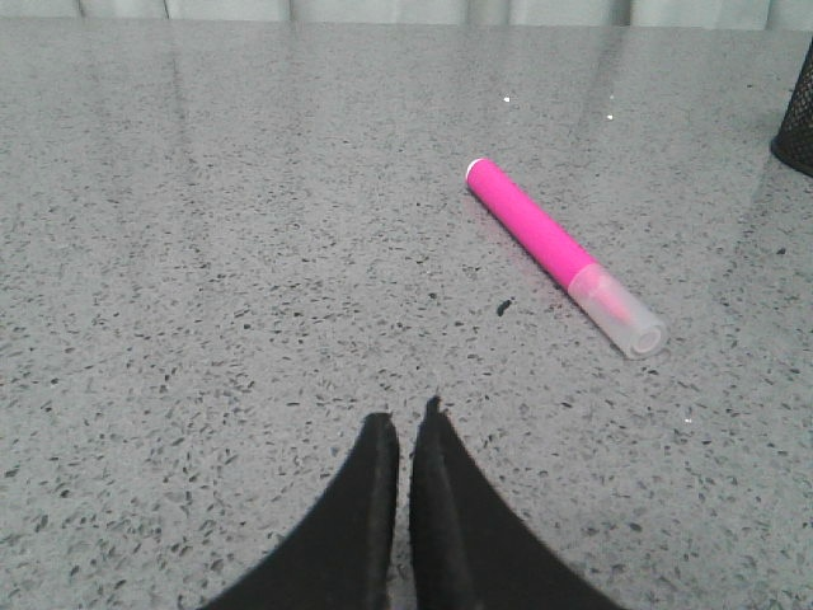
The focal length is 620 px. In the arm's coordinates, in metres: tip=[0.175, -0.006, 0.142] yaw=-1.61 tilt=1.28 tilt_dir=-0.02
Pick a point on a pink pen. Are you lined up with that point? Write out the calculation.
Pink pen: pixel (559, 252)
Spot straight below the gripper: (409, 577)
Gap right in the picture ≈ 0.057 m
Gap up in the picture ≈ 0.121 m
Picture right, in the arm's axes = (cos(yaw), sin(yaw)) = (cos(-1.61), sin(-1.61)) = (-0.039, -0.999)
Picture up, in the arm's axes = (-sin(yaw), cos(yaw)) = (0.999, -0.039)
Move = gap right × picture right + gap up × picture up = 0.057 × (-0.039, -0.999) + 0.121 × (0.999, -0.039) = (0.119, -0.062) m
Target = tip + move = (0.175, -0.006) + (0.119, -0.062) = (0.294, -0.068) m
Distance to move = √(0.119² + (-0.062)²) = 0.134 m
Lined up (within 0.02 m)? 0.134 ≥ 0.02, so no
